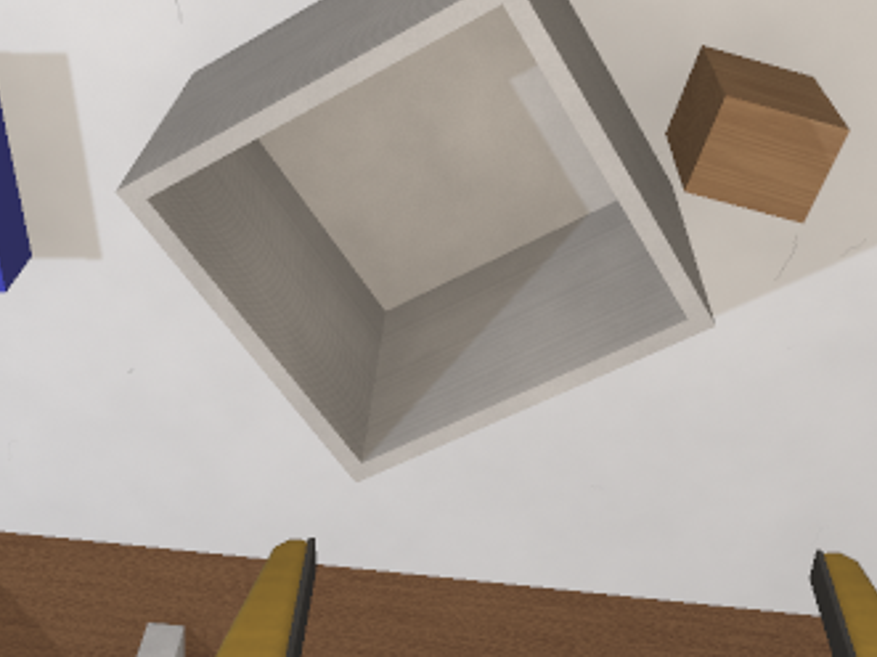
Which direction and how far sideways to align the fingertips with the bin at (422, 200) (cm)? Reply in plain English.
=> Compared with the fingertips, the bin at (422, 200) sits off to the side by 3.3 cm left.
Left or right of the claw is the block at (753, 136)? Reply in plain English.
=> Horizontally, the block at (753, 136) is offset from the gripper to the right.
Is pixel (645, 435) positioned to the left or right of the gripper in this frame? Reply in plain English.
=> With respect to the fingers, pixel (645, 435) is located on the right.
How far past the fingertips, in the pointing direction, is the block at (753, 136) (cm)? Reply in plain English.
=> Along the gripper's pointing direction, the block at (753, 136) lies ahead of the fingertips by 19.7 cm.
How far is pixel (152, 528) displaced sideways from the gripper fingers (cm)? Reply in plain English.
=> The lateral offset of pixel (152, 528) from the gripper fingertips is 15.2 cm left.
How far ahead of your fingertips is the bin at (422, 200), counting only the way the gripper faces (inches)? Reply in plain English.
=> Counting only the direction the gripper points, the bin at (422, 200) is ahead of the jaw tips by 9.2 in.
